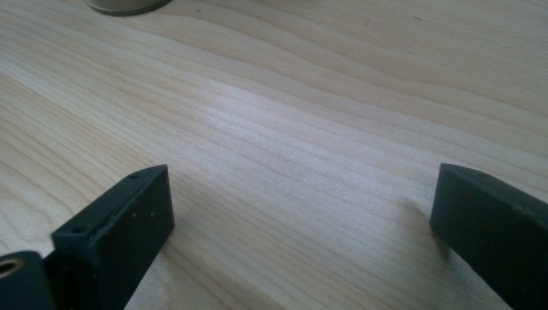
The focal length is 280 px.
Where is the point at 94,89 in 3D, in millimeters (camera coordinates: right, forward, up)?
(-97, 151, 35)

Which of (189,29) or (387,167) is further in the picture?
(189,29)

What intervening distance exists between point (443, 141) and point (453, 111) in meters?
0.02

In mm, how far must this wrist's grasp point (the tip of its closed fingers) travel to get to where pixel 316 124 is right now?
36

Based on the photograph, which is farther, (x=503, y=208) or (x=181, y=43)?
(x=181, y=43)

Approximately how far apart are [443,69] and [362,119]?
0.06m

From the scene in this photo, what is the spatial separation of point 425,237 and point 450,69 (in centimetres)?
10.8

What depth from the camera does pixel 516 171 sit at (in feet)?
0.37

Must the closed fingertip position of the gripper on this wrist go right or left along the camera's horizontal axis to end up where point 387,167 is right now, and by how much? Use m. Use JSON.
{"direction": "right", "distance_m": 0.043}

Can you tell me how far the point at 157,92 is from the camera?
0.15m

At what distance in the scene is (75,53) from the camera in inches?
6.48

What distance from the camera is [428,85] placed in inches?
5.87

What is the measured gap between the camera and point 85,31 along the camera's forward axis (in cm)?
17.4

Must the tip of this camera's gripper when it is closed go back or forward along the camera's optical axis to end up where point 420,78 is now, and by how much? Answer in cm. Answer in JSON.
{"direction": "forward", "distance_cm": 4.1}

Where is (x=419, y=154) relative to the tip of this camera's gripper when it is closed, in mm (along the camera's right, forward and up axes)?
(52, 4, 7)

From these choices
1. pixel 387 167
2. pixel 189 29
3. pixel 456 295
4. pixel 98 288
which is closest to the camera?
pixel 98 288

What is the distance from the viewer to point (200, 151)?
132 millimetres

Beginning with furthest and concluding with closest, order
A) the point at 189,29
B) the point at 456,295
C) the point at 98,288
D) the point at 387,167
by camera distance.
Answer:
the point at 189,29
the point at 387,167
the point at 456,295
the point at 98,288

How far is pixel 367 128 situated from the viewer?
13.7 cm

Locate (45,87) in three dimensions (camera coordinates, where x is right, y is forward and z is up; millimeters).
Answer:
(-124, 152, 37)

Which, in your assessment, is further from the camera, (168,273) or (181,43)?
(181,43)

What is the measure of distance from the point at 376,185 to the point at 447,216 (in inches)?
1.63

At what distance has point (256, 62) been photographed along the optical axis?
16.0cm

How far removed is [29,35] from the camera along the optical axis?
0.17 m

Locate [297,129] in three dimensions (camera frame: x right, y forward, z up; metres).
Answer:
(0.012, 0.138, 0.012)

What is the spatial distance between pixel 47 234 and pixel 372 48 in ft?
0.58

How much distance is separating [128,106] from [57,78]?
4.9 centimetres
